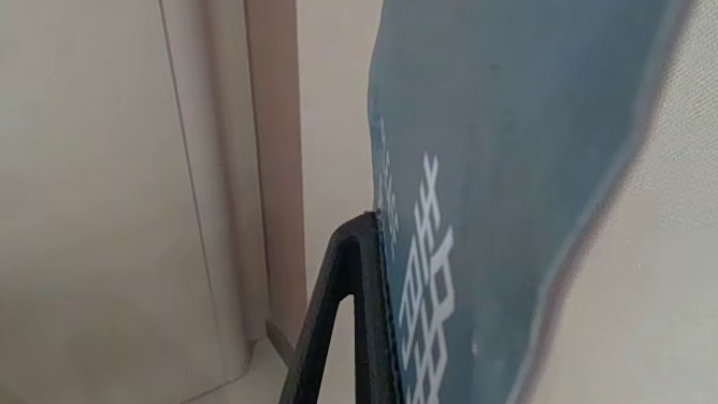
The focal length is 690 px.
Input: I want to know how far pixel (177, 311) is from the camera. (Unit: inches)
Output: About 38.8 inches.
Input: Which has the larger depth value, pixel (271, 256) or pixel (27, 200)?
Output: Pixel (271, 256).
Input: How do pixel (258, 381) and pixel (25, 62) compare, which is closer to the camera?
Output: Pixel (25, 62).
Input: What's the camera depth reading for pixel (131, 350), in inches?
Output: About 38.3 inches.
